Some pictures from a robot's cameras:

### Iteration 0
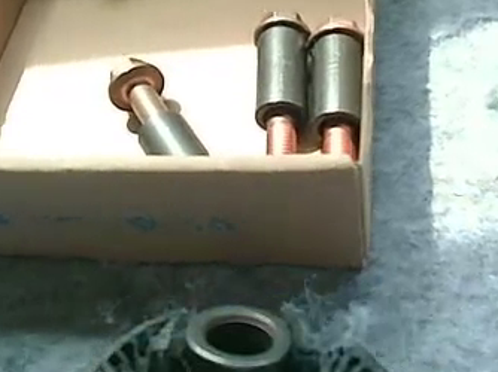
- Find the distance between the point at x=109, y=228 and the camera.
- 198 mm

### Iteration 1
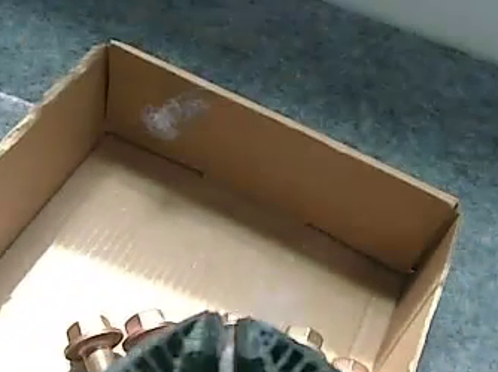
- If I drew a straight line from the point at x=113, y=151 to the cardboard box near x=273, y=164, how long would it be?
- 75 mm
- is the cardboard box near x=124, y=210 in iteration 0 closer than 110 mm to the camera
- No
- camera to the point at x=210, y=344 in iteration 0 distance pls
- 119 mm
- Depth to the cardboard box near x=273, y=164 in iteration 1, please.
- 279 mm
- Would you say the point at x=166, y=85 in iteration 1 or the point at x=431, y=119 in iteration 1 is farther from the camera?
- The point at x=431, y=119 in iteration 1
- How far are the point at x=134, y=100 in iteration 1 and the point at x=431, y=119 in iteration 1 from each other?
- 162 mm
